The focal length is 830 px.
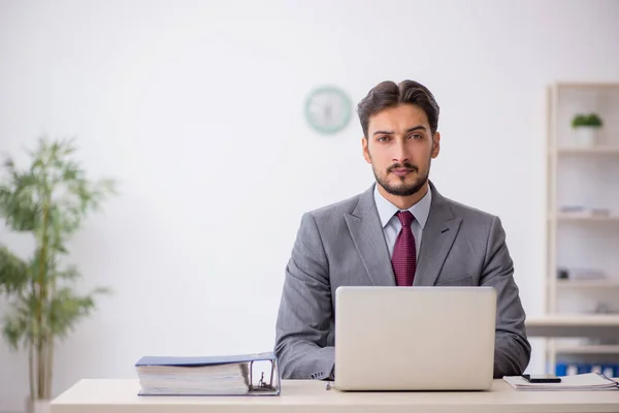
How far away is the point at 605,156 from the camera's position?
5.32 meters

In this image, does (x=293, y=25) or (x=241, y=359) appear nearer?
(x=241, y=359)

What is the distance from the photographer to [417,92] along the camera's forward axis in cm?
247

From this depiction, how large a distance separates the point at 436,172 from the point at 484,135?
389mm

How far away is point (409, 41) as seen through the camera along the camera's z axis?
5301 mm

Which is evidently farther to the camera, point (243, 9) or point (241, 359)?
point (243, 9)

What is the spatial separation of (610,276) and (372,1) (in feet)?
7.59

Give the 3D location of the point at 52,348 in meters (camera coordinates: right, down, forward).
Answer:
(-1.51, 0.83, 4.88)

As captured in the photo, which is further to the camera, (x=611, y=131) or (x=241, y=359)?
(x=611, y=131)

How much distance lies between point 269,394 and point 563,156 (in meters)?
3.95

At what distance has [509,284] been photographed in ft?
7.99

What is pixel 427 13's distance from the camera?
530cm

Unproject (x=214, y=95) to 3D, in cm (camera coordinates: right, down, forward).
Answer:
(-60, -70, 528)

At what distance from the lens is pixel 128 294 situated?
5.23 metres

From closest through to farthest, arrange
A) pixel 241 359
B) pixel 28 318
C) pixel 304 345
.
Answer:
pixel 241 359, pixel 304 345, pixel 28 318

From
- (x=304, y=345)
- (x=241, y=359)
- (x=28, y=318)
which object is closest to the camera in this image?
(x=241, y=359)

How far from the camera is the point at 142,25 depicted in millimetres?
5254

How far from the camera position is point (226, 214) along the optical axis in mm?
5273

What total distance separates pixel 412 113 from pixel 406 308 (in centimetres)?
83

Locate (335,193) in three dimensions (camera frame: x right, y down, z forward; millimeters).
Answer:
(167, -82, 5277)

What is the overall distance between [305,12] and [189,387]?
3825 mm

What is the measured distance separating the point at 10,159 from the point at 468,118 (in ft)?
9.42

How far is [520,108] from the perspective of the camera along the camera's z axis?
210 inches
